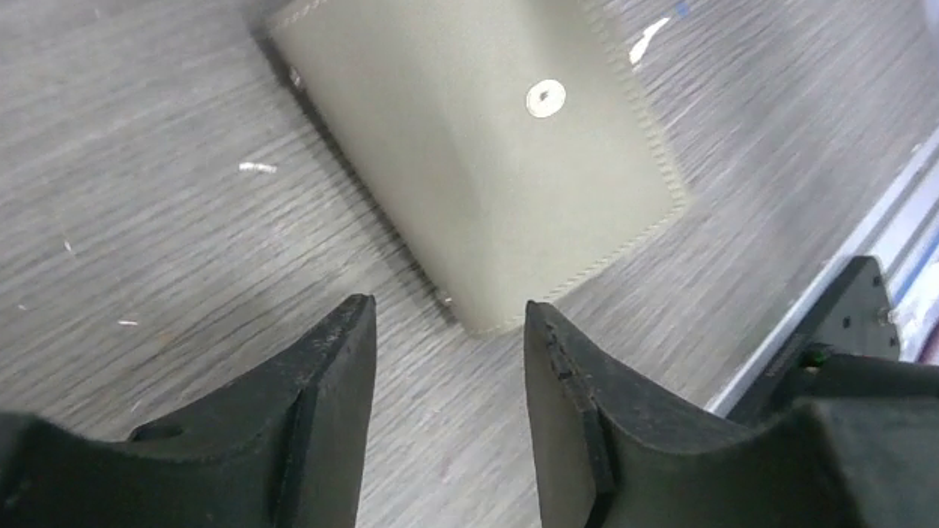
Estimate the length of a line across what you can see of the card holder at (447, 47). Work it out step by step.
Actual size ≈ 7.3 cm
Opposite edges: (367, 187), (611, 33)
Size in the image = √((611 - 367)² + (187 - 33)²) = 289 px
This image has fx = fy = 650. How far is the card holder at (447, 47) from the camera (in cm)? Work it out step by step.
Depth = focal length × actual size / size in the image = 650 × 7.3 / 289 = 16.4 cm
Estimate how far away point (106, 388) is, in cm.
14.7
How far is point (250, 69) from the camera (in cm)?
16.7
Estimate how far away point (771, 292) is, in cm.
30.8
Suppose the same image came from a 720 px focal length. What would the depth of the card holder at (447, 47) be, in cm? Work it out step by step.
Depth = focal length × actual size / size in the image = 720 × 7.3 / 289 = 18.2 cm
